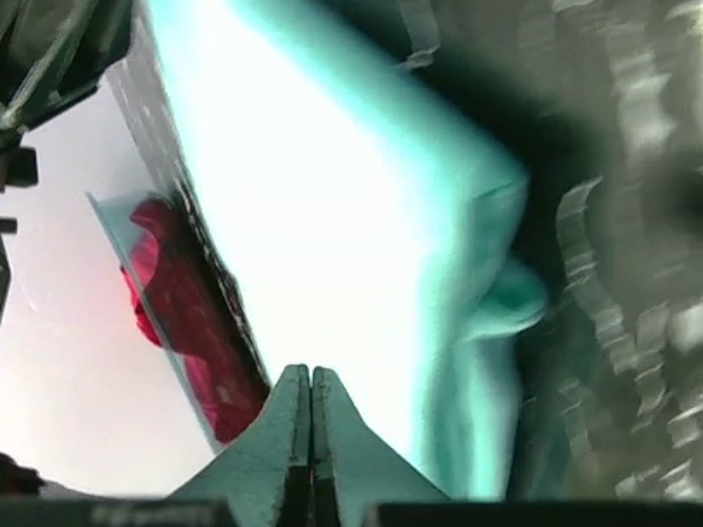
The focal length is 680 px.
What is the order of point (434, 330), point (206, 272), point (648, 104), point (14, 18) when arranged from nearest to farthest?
point (648, 104) < point (434, 330) < point (14, 18) < point (206, 272)

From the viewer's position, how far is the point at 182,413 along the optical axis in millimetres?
999

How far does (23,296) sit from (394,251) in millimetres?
848

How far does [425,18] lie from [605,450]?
4.21 inches

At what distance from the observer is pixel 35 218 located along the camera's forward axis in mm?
862

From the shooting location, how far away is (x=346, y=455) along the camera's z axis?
0.299 ft

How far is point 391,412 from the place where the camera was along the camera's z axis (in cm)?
18.6

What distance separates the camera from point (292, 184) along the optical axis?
205mm

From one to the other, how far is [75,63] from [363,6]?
0.190 metres

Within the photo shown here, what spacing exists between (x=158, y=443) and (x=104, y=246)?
1.014ft

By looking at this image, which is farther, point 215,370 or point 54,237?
point 54,237

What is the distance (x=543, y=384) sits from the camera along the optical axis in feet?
0.568

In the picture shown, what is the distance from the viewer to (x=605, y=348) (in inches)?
5.59

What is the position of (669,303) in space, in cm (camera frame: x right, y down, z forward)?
(5.5, 0.7, 12.0)

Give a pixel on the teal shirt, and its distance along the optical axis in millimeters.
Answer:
(330, 161), 172 millimeters

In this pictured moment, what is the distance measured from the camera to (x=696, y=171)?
0.337 ft

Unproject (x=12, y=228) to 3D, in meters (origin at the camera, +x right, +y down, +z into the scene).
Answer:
(-0.211, -0.022, 0.411)

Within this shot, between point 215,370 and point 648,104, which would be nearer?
point 648,104
